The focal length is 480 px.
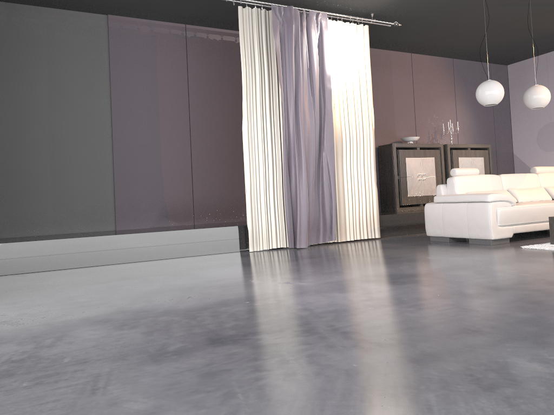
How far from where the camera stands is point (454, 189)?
564 cm

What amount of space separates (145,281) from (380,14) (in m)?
4.75

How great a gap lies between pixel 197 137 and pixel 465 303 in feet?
15.3

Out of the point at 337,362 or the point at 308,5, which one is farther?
the point at 308,5

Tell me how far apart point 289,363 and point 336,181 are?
444 centimetres

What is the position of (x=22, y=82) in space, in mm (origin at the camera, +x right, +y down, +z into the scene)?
(-2940, -1173, 5534)

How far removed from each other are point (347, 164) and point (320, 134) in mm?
553

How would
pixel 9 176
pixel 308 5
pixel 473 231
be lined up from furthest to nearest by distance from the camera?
pixel 308 5 → pixel 9 176 → pixel 473 231

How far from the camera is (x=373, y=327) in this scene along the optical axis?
2074 mm

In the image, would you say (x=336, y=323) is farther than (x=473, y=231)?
No

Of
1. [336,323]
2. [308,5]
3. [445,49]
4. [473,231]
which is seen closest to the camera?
[336,323]

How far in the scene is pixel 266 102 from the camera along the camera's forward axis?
18.5 feet

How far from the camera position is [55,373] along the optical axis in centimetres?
169

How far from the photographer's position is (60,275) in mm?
4276

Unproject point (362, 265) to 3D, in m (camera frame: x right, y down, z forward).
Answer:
(0.71, 0.68, 3.98)

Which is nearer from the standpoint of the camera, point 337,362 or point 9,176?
point 337,362

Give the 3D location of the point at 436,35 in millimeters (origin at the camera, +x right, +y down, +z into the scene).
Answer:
(2462, -2296, 7404)

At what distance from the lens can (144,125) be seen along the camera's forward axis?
6128mm

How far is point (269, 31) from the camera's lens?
18.8ft

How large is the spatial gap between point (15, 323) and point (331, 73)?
15.2 ft

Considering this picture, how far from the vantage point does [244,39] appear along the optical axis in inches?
219

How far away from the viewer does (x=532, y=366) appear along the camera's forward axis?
60.2 inches

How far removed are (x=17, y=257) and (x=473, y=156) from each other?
23.1ft
